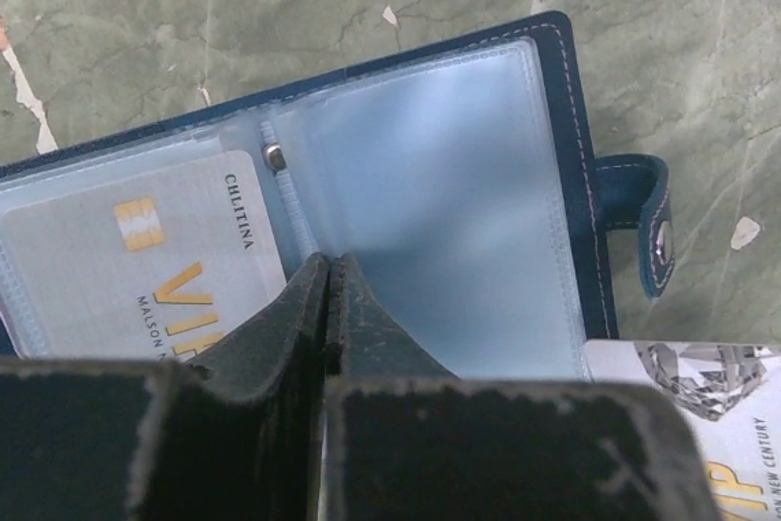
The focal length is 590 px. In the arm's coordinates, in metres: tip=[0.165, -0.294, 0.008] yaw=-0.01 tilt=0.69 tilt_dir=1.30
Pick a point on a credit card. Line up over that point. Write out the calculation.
Credit card: at (141, 257)
Going straight down, the gripper lands at: (328, 259)
Gap right in the picture ≈ -0.045 m
Gap up in the picture ≈ 0.005 m
Picture right, in the arm's axes = (cos(yaw), sin(yaw)) = (cos(-0.01), sin(-0.01)) = (1.000, -0.010)
Picture up, in the arm's axes = (-sin(yaw), cos(yaw)) = (0.010, 1.000)
Move = gap right × picture right + gap up × picture up = -0.045 × (1.000, -0.010) + 0.005 × (0.010, 1.000) = (-0.045, 0.005) m
Target = tip + move = (0.165, -0.294) + (-0.045, 0.005) = (0.120, -0.289) m
Distance to move = √((-0.045)² + 0.005²) = 0.045 m
Lined up already (within 0.02 m)? 0.045 ≥ 0.02, so no
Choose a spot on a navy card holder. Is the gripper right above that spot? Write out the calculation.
Navy card holder: at (432, 172)
Going straight down, the gripper lands at: (328, 259)
Gap right in the picture ≈ 0.026 m
Gap up in the picture ≈ 0.023 m
Picture right, in the arm's axes = (cos(yaw), sin(yaw)) = (cos(-0.01), sin(-0.01)) = (1.000, -0.010)
Picture up, in the arm's axes = (-sin(yaw), cos(yaw)) = (0.010, 1.000)
Move = gap right × picture right + gap up × picture up = 0.026 × (1.000, -0.010) + 0.023 × (0.010, 1.000) = (0.026, 0.023) m
Target = tip + move = (0.165, -0.294) + (0.026, 0.023) = (0.191, -0.271) m
Distance to move = √(0.026² + 0.023²) = 0.035 m
Lined up (within 0.02 m)? 0.035 ≥ 0.02, so no
